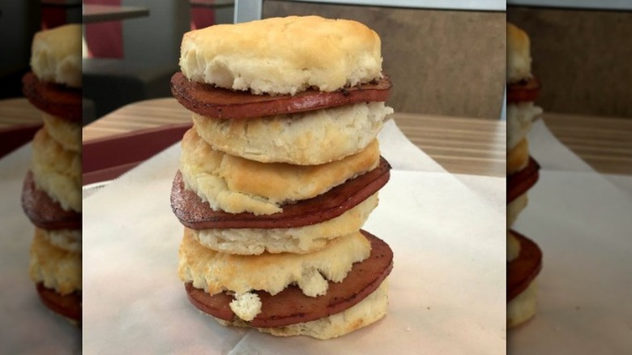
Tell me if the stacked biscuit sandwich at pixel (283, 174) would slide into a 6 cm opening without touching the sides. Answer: no
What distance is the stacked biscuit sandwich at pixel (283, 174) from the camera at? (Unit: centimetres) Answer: about 36.6 cm
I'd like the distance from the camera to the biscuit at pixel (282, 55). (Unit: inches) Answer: about 13.8 in
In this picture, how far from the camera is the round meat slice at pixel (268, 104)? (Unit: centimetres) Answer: about 34.5 cm
